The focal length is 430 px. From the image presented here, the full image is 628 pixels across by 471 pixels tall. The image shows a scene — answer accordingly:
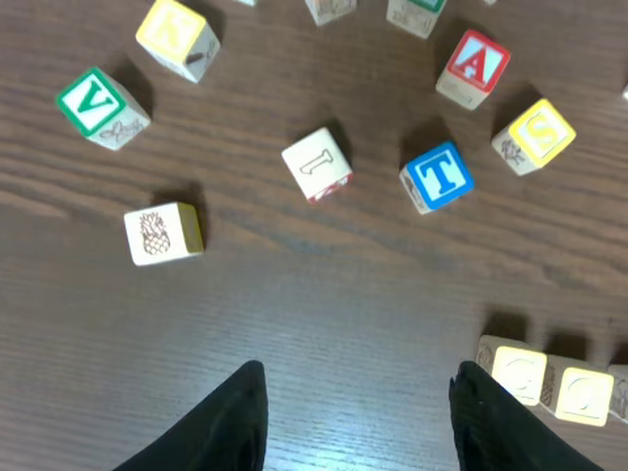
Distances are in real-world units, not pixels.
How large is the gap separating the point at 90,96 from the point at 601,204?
31.5cm

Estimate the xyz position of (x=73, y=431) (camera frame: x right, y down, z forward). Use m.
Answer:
(-0.148, 0.121, 0.277)

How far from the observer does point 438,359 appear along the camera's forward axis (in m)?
0.263

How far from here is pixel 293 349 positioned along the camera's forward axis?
0.882 feet

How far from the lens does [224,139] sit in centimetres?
27.5

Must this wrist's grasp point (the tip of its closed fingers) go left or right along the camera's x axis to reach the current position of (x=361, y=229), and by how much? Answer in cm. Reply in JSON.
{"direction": "right", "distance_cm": 2.2}

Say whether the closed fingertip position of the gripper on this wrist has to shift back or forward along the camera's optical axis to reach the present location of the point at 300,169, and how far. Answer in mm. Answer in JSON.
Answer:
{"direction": "forward", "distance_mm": 146}

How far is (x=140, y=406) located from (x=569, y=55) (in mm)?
354

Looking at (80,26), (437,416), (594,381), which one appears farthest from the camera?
(80,26)

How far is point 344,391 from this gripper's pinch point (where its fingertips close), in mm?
184

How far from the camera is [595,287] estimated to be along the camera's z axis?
256mm

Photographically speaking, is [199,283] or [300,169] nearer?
[300,169]

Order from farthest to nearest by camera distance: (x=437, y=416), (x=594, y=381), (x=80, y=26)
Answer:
(x=80, y=26)
(x=437, y=416)
(x=594, y=381)

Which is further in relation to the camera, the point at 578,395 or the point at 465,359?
the point at 465,359

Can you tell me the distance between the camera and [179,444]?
6.2cm

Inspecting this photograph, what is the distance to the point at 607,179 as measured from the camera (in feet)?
0.844

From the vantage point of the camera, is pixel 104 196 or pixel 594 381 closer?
pixel 594 381

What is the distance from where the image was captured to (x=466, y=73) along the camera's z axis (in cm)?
23.6

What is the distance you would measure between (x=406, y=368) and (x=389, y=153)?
0.136 meters

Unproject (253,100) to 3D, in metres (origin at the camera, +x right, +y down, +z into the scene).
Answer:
(-0.038, -0.086, 0.274)

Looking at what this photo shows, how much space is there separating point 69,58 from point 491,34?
270 mm

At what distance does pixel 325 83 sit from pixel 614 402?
0.272 m

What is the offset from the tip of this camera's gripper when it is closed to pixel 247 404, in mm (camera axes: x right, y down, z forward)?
(-21, -2, -13)

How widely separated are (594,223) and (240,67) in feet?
0.817

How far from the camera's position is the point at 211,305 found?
273mm

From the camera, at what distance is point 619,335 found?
10.03 inches

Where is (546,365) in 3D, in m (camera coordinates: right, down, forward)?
(0.132, 0.074, 0.229)
